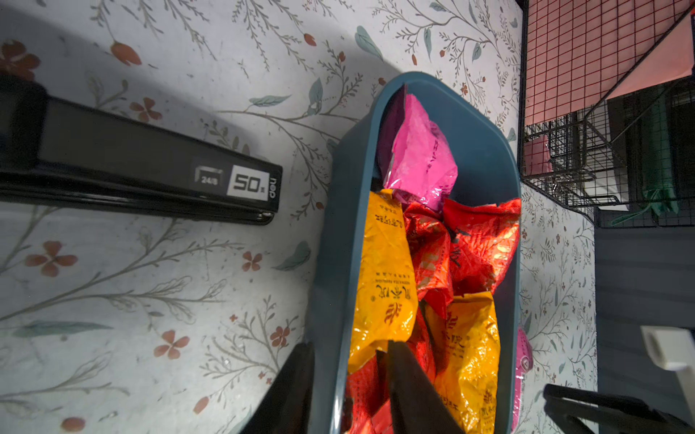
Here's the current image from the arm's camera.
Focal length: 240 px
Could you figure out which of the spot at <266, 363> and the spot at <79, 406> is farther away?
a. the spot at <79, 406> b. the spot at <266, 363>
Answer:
b
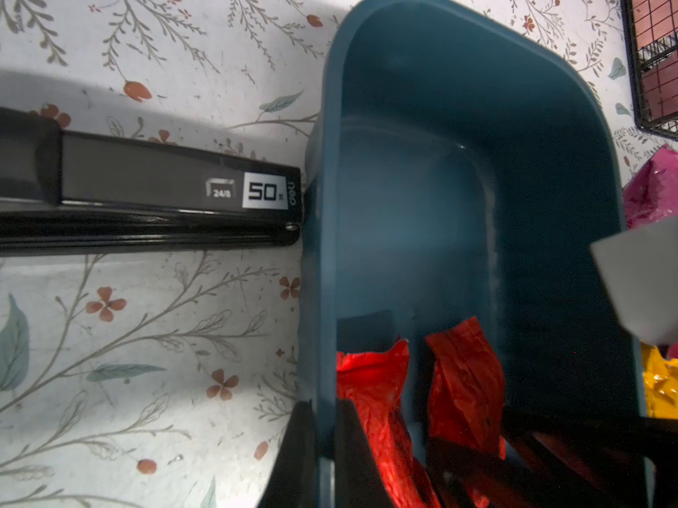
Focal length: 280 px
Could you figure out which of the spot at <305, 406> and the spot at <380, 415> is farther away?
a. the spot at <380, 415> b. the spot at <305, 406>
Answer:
a
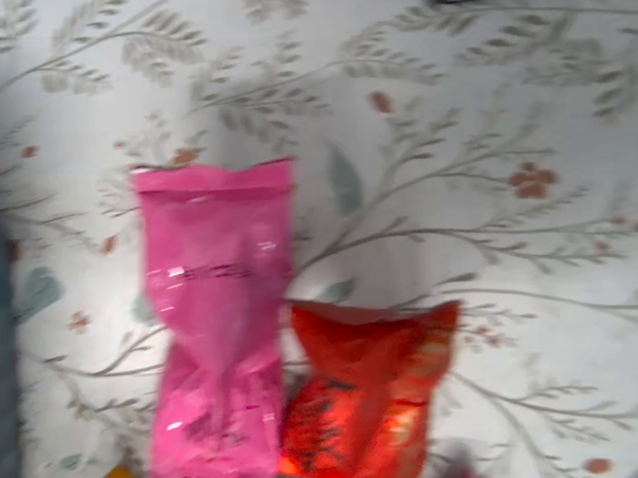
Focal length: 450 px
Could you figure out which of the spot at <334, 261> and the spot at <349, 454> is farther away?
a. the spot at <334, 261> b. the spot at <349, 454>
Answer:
a
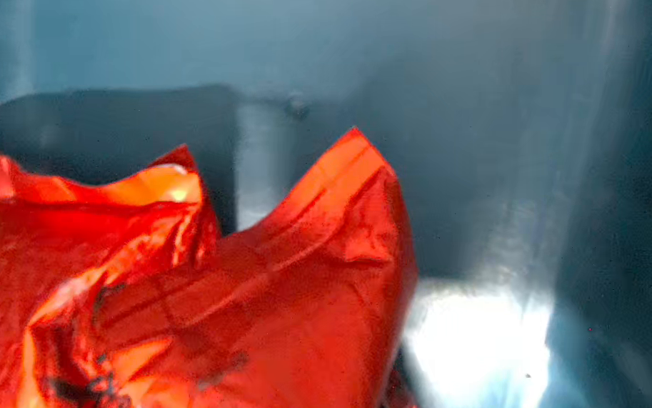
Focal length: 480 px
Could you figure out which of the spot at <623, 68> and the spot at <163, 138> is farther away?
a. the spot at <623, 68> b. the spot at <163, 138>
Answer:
b
